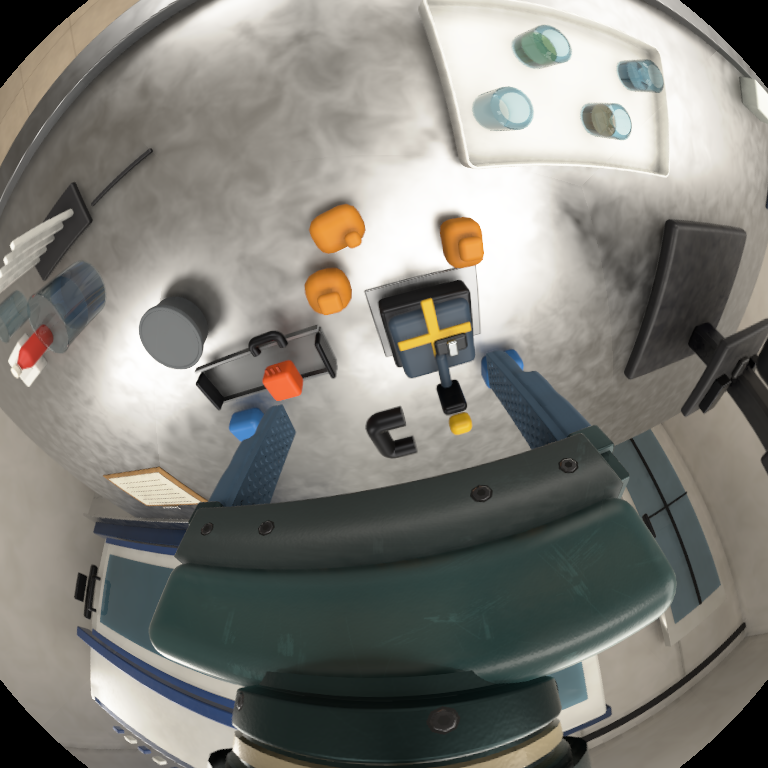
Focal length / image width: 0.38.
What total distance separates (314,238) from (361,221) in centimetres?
6.3

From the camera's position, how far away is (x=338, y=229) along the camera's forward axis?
0.32 meters

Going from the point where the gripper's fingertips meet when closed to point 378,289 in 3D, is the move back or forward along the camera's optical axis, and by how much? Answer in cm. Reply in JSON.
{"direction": "forward", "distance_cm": 27.5}

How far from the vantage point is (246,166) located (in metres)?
0.28

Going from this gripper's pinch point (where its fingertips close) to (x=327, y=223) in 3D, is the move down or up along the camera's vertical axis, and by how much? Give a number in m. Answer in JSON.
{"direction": "up", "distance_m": 0.202}

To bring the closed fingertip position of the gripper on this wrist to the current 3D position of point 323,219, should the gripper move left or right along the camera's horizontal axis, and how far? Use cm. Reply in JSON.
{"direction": "left", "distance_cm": 7.5}

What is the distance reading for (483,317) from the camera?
0.49 metres

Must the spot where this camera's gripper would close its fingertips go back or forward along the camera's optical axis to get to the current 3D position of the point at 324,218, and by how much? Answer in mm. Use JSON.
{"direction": "forward", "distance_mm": 162}

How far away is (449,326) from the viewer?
401 millimetres

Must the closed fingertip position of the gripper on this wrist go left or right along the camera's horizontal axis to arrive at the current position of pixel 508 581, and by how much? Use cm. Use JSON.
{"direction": "right", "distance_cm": 1.9}

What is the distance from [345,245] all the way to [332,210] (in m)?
0.05

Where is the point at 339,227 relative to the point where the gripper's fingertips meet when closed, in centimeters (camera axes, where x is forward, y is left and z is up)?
(16.6, 5.5, 19.7)

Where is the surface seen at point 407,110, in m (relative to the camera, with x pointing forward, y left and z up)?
(0.249, -0.029, 0.339)

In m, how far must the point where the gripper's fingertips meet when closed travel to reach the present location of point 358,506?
0.09

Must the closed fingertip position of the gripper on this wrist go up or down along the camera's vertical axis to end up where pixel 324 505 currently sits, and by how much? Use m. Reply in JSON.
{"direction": "down", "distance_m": 0.023}

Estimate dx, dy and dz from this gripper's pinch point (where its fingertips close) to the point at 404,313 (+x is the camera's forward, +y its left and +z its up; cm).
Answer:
(24.5, -2.8, 10.4)

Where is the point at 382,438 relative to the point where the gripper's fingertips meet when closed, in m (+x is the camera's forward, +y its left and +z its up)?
(0.270, 0.003, -0.074)

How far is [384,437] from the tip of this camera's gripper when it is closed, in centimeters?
28.1

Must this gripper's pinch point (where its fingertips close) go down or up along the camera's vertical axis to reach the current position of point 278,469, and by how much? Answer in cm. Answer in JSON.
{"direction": "down", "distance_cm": 3.5}

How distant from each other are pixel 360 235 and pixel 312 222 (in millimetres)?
64
